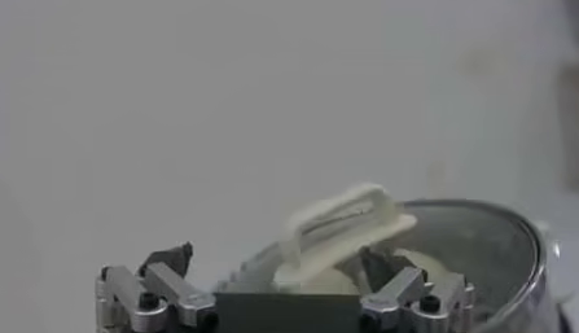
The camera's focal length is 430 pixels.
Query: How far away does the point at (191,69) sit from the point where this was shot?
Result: 0.669 metres from the camera.
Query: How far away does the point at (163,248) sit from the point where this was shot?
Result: 0.686 metres from the camera.
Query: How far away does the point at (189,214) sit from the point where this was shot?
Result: 0.693 metres from the camera.
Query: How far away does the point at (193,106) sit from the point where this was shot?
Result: 0.677 metres from the camera.
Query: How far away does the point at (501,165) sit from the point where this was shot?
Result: 0.843 metres from the camera.
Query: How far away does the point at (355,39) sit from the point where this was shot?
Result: 0.739 metres from the camera.
